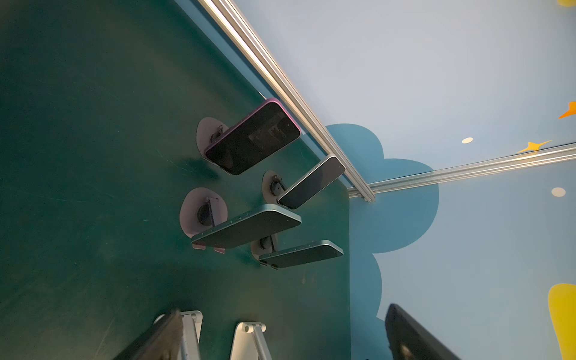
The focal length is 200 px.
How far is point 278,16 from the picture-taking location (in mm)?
349

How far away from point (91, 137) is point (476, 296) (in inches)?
36.51

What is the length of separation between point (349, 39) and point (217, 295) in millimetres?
482

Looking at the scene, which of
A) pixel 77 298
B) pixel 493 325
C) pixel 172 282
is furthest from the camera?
pixel 493 325

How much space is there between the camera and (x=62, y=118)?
0.702 ft

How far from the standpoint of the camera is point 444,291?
24.96 inches

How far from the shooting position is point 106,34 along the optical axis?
0.840 ft

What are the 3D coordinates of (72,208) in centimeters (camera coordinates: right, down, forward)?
(-22.2, 0.9, 21.1)

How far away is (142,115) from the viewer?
27.5 centimetres

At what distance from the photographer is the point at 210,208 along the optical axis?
32.5cm

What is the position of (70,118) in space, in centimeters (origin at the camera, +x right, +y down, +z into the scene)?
(-23.2, -8.2, 21.9)

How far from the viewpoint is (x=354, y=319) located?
0.749 metres

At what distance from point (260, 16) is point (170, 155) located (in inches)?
10.82

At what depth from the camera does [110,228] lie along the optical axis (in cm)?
23.3

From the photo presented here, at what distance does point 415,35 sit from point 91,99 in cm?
50.1

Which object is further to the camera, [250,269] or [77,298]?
[250,269]

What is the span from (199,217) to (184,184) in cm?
5.4

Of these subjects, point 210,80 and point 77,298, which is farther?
point 210,80

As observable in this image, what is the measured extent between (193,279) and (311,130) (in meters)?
0.404

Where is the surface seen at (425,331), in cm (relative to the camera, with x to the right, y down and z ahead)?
(5.1, 4.4, 7.2)

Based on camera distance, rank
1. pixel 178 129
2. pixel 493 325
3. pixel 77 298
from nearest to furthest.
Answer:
pixel 77 298 < pixel 178 129 < pixel 493 325

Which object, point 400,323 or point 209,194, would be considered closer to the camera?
point 400,323

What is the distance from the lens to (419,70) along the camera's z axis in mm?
413
